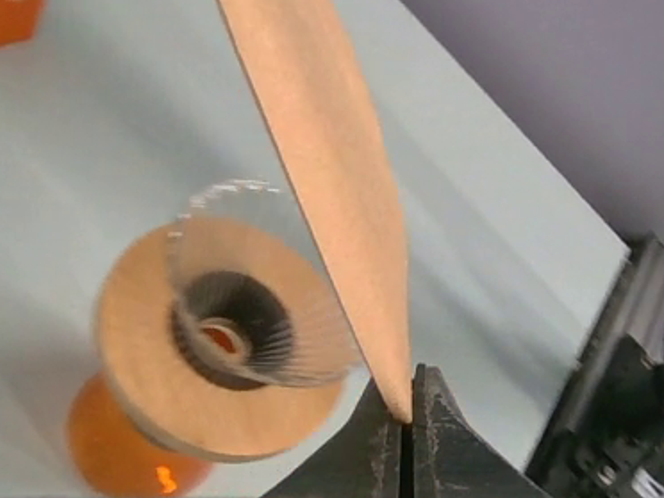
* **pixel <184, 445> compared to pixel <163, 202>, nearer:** pixel <184, 445>
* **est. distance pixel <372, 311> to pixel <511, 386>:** 53.6 cm
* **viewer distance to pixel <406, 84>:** 75.7 cm
